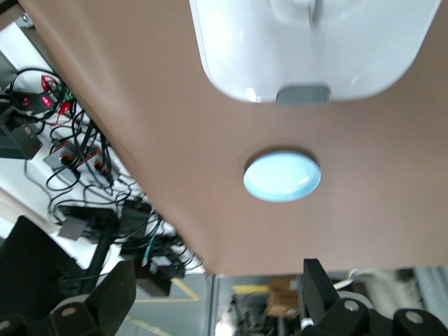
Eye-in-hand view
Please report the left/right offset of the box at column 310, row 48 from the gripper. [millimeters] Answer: Right: 90 mm.
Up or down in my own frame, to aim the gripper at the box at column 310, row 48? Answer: Up.
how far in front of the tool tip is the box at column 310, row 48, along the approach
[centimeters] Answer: ~16 cm.
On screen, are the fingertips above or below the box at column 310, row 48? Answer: Below.
